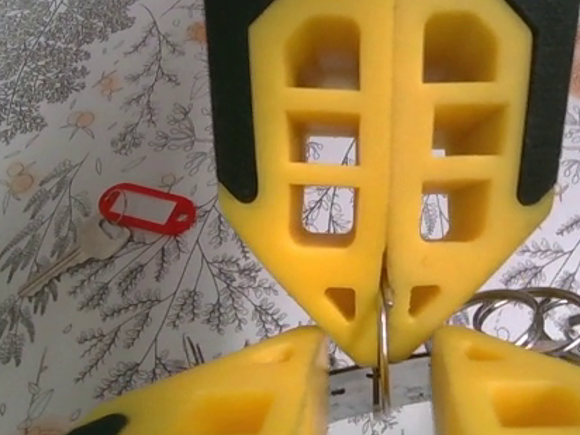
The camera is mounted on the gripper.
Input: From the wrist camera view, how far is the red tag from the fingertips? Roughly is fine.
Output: 9 in.
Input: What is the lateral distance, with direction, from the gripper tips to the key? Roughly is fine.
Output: 5 in to the left.
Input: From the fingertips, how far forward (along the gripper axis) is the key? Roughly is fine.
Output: 6 in.
